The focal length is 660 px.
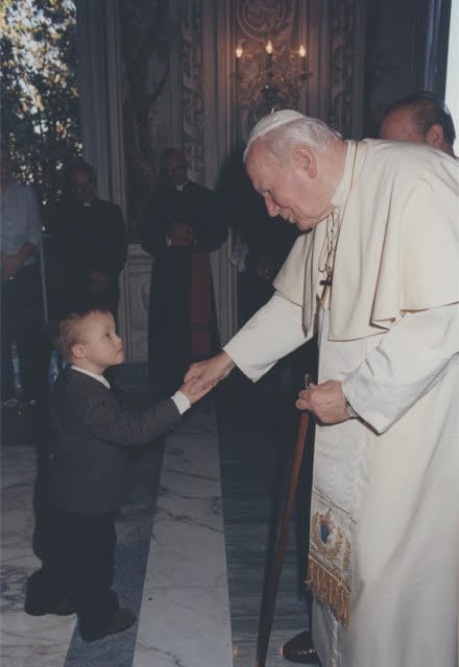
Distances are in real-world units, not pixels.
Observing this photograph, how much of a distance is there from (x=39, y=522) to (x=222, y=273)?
4.17m

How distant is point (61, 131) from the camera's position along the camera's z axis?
6949 mm

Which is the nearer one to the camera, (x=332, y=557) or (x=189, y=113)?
(x=332, y=557)

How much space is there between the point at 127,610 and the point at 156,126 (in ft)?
16.7

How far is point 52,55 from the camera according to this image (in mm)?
6828

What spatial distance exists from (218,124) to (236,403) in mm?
2935

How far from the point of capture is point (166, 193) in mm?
5789

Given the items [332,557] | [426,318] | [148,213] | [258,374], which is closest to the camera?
[426,318]

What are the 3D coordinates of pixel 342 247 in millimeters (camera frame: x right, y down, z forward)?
(349, -265, 2020)

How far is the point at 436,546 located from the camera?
74.6 inches

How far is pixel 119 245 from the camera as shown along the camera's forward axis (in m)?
5.60

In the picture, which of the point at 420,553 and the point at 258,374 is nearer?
the point at 420,553

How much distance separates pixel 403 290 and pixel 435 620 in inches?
38.0

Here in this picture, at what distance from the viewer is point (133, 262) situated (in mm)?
6820

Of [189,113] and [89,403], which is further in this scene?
[189,113]

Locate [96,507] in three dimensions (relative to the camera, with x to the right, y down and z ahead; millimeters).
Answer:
(-485, 634, 2391)

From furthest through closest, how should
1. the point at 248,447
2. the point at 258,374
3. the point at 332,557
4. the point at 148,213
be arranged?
the point at 148,213 > the point at 248,447 > the point at 258,374 > the point at 332,557

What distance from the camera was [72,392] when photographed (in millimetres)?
2338

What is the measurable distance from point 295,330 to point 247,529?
1.31m

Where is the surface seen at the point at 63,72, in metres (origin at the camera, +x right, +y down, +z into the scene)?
(-1.74, -2.73, 6.84)

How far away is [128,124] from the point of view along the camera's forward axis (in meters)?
6.57

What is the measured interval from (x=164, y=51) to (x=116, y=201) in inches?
60.7

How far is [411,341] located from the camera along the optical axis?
1744 millimetres
